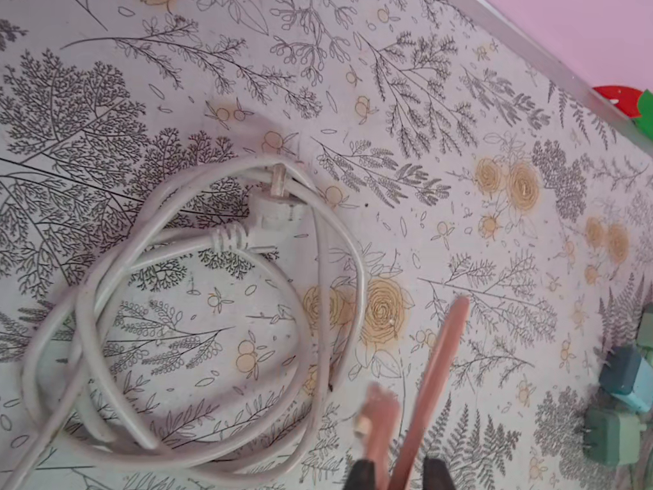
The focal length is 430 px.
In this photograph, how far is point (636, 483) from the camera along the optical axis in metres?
0.39

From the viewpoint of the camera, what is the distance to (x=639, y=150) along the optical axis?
42.9cm

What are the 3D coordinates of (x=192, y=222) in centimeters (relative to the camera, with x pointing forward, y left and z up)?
(24.0, 6.7, 1.1)

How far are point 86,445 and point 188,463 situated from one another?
0.04 metres

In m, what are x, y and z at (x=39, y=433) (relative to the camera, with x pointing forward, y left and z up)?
(0.205, 0.116, -0.073)

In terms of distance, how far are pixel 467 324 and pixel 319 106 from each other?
18.3cm

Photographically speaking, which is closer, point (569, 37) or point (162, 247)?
point (162, 247)

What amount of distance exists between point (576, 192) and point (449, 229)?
16.5 centimetres

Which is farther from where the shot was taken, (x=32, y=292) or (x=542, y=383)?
(x=542, y=383)

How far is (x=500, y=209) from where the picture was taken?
0.34 meters

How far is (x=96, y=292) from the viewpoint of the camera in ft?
0.70

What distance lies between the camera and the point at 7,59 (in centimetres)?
22.1

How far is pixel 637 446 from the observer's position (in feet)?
1.15

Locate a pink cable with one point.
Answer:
(437, 365)

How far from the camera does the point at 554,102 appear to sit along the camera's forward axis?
374 mm

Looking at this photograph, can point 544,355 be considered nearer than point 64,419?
No

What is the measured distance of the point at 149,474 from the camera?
23.2 centimetres

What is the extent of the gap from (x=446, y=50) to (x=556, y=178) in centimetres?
15.4
